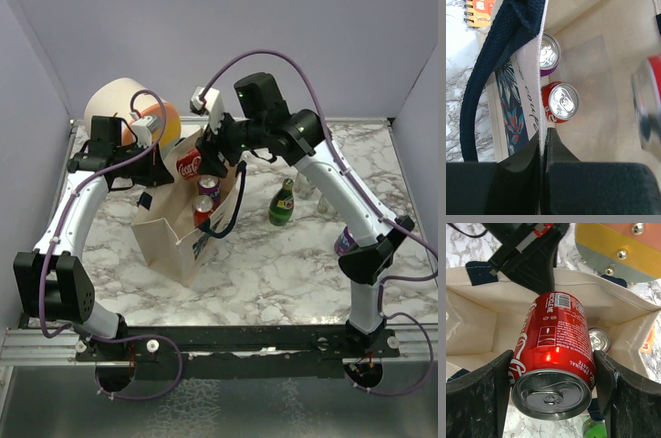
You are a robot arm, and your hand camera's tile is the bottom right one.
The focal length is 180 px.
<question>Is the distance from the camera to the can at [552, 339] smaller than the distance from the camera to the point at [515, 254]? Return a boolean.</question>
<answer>true</answer>
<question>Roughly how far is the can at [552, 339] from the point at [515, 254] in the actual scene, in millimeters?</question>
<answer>about 121 mm</answer>
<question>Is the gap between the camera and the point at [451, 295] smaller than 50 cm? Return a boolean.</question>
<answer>true</answer>
